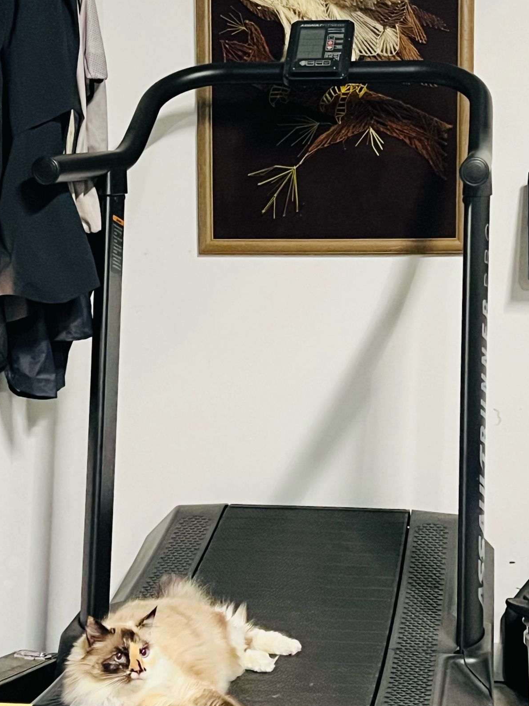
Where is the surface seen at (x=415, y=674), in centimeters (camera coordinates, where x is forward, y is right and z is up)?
(182, 29, -62)

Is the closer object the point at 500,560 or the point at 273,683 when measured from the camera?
the point at 273,683

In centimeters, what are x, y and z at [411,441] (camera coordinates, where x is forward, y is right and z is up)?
(263, 41, -25)

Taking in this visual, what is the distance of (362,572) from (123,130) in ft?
4.63

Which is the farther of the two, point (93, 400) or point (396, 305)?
point (396, 305)

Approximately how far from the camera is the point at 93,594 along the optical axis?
2.07 m

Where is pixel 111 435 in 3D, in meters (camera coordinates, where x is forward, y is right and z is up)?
(2.11, -0.34, -0.18)

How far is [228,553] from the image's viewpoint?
2.32m

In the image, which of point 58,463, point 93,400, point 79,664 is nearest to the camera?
point 79,664

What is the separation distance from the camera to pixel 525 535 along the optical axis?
2.59 m

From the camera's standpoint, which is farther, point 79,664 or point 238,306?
point 238,306

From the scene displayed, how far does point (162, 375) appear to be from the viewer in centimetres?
274

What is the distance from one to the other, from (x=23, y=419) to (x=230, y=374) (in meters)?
0.65

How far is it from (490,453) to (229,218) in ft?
3.22

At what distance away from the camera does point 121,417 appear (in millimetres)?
2759

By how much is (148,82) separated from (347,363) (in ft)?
3.24

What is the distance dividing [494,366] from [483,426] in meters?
0.67

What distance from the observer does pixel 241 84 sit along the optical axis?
2536mm

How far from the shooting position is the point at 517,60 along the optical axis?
8.18ft

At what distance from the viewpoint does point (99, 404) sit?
81.4 inches

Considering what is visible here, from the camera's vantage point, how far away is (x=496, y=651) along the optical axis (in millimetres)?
2606

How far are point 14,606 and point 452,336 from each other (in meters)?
1.32

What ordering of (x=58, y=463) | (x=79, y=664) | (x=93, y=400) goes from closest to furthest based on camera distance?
(x=79, y=664) < (x=93, y=400) < (x=58, y=463)
